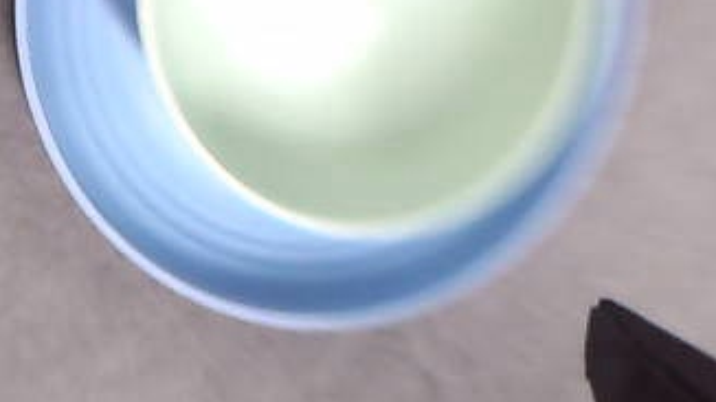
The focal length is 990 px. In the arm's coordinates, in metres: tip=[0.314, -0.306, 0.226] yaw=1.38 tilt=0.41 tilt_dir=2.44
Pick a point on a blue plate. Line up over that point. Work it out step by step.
Blue plate: at (170, 214)
Where the gripper would land: (122, 189)
Offset right in the image ≈ 0.016 m
Offset up in the image ≈ -0.009 m
Image right, in the arm's axes = (cos(yaw), sin(yaw)) = (cos(1.38), sin(1.38)) = (0.190, 0.982)
Image up, in the arm's axes = (-sin(yaw), cos(yaw)) = (-0.982, 0.190)
Move = offset right * image right + offset up * image up = 0.016 * (0.190, 0.982) + (-0.009) * (-0.982, 0.190) = (0.012, 0.014) m
New position = tip + move = (0.314, -0.306) + (0.012, 0.014) = (0.326, -0.292) m
Distance to move = sqrt(0.012^2 + 0.014^2) = 0.018 m
Lined up before the move (within 0.02 m)? 0.018 < 0.02, so yes
